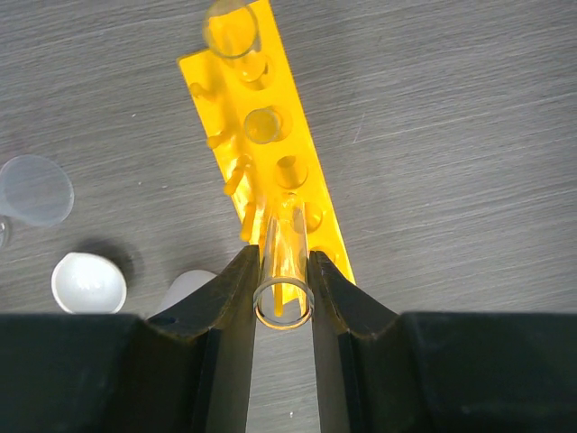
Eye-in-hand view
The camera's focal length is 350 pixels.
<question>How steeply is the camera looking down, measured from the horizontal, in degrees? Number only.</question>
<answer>74</answer>
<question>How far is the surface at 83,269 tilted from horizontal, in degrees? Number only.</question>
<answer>14</answer>
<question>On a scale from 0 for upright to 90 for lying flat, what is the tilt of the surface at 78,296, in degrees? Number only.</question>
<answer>72</answer>
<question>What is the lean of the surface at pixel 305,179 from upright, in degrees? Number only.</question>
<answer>86</answer>
